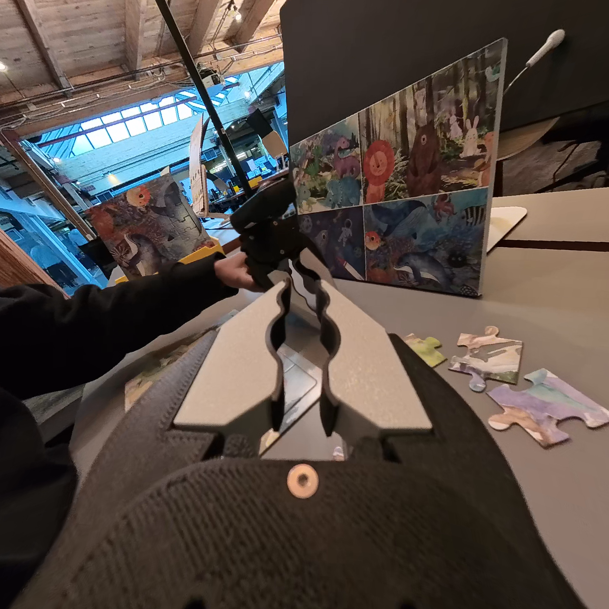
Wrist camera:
which one closer to camera, the surface at [340, 20] or the surface at [508, 426]?
Answer:
surface at [508, 426]
which one closer to camera, the surface at [460, 244] or the surface at [337, 65]?
Answer:
surface at [460, 244]
which one closer to camera, the surface at [440, 171] or the surface at [499, 176]?
Answer:
surface at [440, 171]
